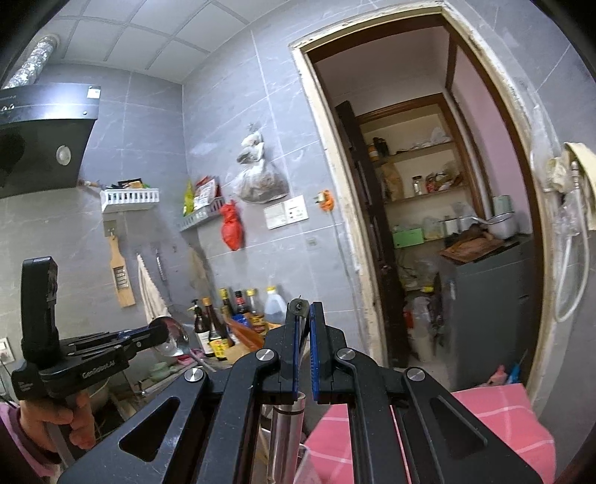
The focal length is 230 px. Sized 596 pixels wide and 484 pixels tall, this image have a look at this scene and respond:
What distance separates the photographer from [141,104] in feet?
2.649

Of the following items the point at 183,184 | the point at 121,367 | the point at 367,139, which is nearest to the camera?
the point at 121,367

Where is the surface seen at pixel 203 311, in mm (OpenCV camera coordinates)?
(-419, 263, 914)

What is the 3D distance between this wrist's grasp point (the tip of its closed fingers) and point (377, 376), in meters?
0.069

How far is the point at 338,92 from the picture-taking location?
1.721m

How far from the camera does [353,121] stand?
4.611 ft

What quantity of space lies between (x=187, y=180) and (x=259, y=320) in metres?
0.803

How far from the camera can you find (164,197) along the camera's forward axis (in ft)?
3.078

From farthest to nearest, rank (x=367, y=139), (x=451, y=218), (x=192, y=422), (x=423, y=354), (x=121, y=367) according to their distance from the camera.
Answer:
1. (x=367, y=139)
2. (x=451, y=218)
3. (x=423, y=354)
4. (x=121, y=367)
5. (x=192, y=422)

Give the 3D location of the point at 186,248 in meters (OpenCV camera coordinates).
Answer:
(-0.545, -0.015, 1.014)

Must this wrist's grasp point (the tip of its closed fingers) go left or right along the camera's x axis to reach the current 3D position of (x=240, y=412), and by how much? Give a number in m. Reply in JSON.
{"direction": "left", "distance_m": 0.018}

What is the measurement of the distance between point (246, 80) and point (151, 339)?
108.0cm

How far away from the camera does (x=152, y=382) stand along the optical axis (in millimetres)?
638

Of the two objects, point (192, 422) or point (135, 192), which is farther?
point (135, 192)

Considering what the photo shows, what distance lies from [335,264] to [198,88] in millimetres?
1224

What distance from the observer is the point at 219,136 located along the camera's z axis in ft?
3.046

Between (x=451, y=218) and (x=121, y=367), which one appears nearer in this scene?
(x=121, y=367)

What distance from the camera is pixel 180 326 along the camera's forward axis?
204 mm

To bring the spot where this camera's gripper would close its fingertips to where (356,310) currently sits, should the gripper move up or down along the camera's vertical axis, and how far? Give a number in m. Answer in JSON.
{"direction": "down", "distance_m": 0.168}

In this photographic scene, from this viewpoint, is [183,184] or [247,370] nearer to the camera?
[247,370]

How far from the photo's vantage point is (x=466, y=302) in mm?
854

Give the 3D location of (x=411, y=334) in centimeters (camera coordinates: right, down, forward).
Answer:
(82.2, 61.6, 146.3)

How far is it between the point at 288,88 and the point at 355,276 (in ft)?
2.479

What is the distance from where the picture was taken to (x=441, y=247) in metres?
1.670

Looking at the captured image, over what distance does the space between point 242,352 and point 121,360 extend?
0.718 meters

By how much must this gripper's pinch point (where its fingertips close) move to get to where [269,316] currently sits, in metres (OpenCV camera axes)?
(-0.114, 0.209, 0.701)

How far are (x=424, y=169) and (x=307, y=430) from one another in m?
2.129
